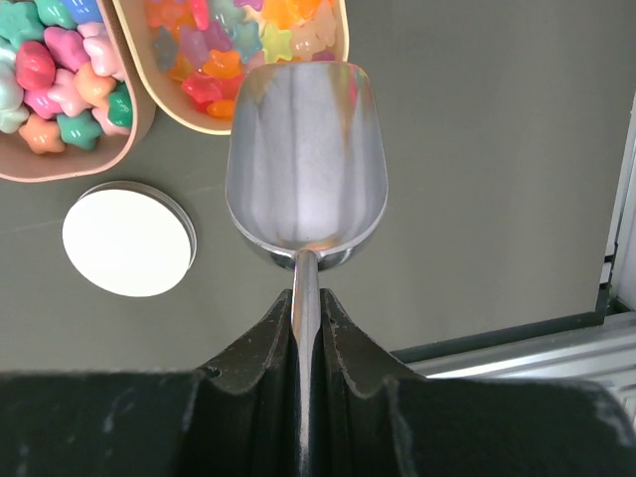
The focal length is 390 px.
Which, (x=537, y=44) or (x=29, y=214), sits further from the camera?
(x=29, y=214)

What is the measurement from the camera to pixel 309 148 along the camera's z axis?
114 millimetres

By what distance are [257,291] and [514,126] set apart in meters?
0.216

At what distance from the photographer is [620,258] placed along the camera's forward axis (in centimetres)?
32.2

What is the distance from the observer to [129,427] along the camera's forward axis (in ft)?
0.105

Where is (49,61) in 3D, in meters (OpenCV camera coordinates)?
(-0.137, -0.092, 0.196)

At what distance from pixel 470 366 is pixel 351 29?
0.302 m

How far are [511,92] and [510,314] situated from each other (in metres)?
0.185

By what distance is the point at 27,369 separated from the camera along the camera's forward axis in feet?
1.074

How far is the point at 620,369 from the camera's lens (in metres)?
0.371

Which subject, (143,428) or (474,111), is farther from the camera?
(474,111)

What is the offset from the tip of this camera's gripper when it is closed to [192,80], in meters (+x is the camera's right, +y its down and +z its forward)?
(-0.065, -0.109, 0.064)

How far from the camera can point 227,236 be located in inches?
10.97

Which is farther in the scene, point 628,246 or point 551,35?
point 628,246

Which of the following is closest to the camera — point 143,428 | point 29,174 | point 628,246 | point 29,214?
point 143,428

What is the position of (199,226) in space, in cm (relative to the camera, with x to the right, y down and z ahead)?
(-8.3, -1.1, 27.3)

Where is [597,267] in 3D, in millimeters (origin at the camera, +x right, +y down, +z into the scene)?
(229, 21, 315)

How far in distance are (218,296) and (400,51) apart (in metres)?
0.214

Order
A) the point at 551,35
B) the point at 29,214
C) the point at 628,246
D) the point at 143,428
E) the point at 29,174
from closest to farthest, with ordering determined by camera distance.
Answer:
1. the point at 143,428
2. the point at 29,174
3. the point at 551,35
4. the point at 29,214
5. the point at 628,246

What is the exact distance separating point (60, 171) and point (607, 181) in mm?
357

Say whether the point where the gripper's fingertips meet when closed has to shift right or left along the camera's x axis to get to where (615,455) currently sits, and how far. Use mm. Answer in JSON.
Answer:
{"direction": "right", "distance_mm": 28}

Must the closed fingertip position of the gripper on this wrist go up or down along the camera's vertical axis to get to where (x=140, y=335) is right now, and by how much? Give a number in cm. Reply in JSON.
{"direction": "down", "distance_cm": 5.7}

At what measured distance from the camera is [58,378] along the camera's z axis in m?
0.035

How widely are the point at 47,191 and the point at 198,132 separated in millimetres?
110

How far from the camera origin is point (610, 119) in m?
0.257

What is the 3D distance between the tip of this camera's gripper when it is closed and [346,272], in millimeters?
153

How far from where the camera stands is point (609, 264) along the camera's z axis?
1.063ft
